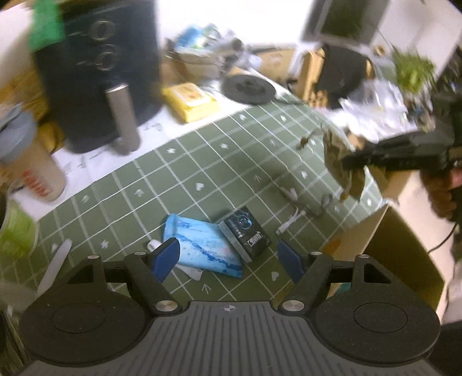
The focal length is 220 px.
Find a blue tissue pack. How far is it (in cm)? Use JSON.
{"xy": [199, 246], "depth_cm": 30.4}
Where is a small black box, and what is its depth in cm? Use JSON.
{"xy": [245, 234], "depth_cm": 30.1}
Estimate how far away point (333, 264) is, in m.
0.09
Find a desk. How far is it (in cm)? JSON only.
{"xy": [231, 161], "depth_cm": 41.3}
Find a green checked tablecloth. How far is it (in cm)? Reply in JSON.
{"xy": [201, 161], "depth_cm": 40.4}
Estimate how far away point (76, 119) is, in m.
0.30
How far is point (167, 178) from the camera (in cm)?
37.4
